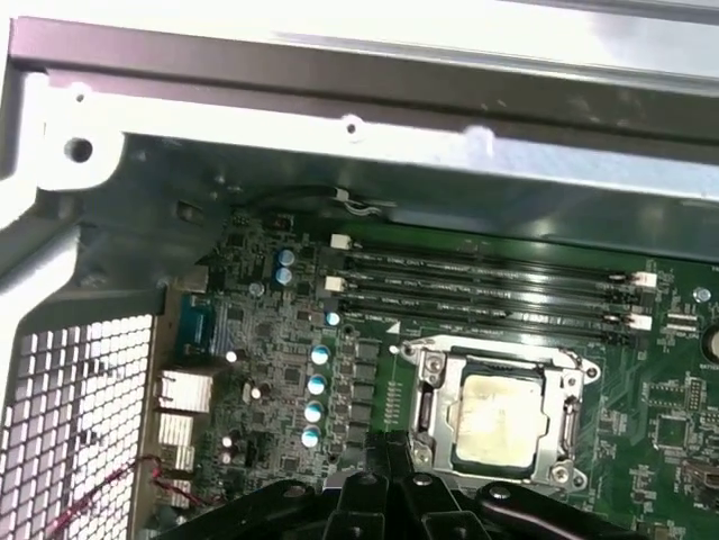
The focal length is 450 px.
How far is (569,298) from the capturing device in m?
0.226

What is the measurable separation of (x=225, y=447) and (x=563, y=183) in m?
0.207

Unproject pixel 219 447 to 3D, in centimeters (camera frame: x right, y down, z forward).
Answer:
(-7.1, 8.8, 22.9)

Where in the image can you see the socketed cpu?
(494, 419)

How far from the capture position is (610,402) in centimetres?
22.8

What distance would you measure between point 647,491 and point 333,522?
0.216 m

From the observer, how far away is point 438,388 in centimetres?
22.3

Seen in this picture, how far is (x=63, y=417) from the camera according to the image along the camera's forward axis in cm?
14.0

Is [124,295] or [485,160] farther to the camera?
[124,295]

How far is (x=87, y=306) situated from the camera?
14.2cm

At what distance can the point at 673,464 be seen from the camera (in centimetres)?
22.8

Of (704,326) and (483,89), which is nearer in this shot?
(483,89)

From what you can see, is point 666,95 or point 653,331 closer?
point 666,95

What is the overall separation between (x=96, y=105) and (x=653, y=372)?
0.262m

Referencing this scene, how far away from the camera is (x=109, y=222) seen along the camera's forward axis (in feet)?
0.351

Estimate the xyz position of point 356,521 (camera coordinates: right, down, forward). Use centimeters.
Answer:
(0.0, 5.0, 9.0)

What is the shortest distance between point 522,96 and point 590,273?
17.4cm

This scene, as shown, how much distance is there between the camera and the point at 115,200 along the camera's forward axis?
106 millimetres
